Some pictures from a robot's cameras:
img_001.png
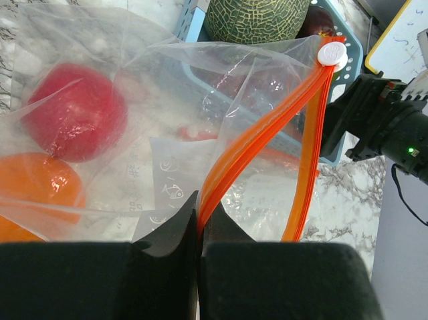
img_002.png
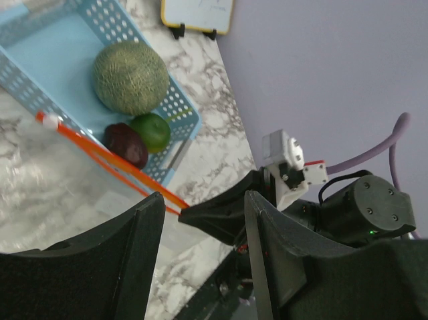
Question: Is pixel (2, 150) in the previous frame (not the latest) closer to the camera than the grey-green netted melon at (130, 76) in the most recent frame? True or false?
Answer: true

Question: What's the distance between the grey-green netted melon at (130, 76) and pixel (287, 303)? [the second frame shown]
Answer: about 15.0 in

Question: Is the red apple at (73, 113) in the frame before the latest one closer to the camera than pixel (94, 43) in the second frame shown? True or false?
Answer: true

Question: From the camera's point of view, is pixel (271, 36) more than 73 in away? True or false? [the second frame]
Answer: false

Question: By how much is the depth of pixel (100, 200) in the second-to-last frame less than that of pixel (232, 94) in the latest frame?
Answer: 21.5 in

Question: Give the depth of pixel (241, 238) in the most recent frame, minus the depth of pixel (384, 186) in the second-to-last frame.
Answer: -15.6 in

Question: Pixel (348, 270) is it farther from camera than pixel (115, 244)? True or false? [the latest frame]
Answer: false

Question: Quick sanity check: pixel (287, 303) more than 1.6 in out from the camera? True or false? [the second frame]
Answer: true

